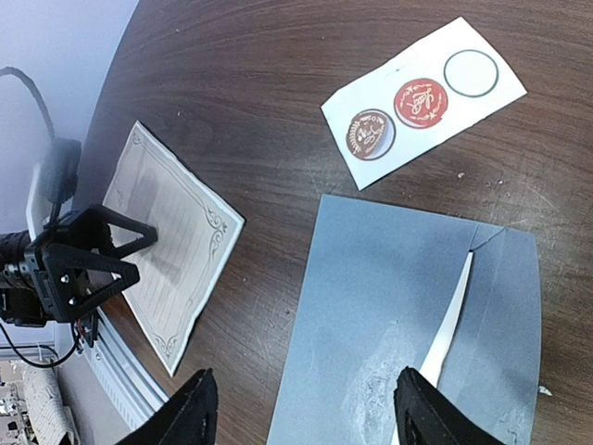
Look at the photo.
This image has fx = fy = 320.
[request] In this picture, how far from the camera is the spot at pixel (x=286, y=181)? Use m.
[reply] 0.215 m
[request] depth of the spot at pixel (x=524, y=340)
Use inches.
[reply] 4.8 in
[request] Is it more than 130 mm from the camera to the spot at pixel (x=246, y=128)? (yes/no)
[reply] yes
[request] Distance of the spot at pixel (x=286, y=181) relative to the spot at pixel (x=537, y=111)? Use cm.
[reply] 16.5 cm
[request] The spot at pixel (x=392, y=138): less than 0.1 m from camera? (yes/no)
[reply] no
